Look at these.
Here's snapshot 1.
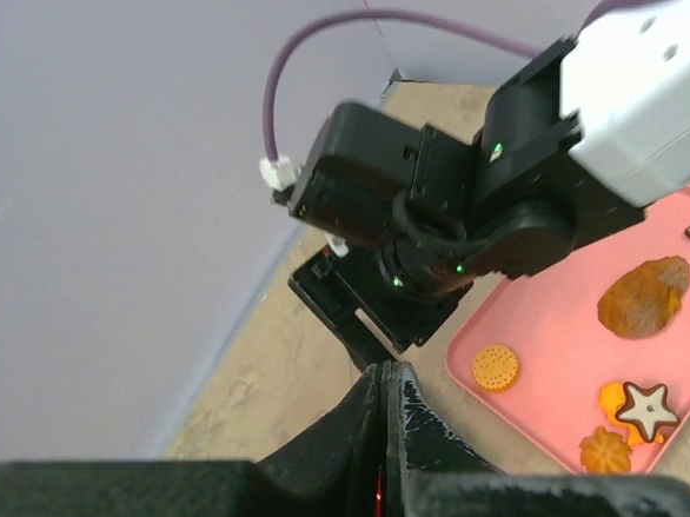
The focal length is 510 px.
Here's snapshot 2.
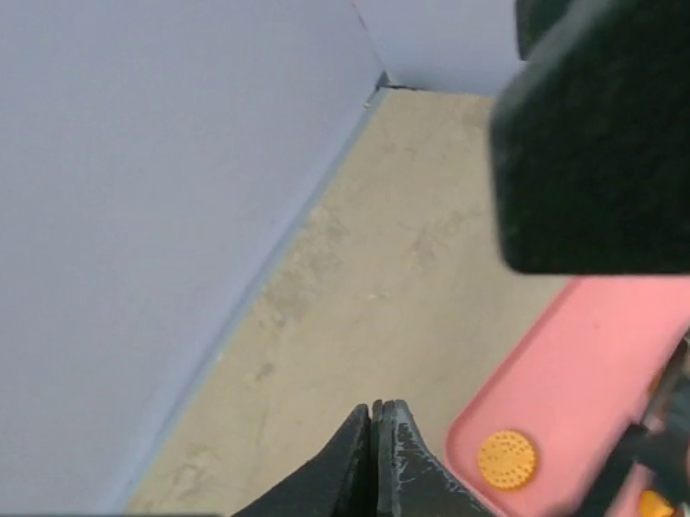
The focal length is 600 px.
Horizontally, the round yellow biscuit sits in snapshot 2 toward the right.
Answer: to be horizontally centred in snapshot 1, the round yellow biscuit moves left.
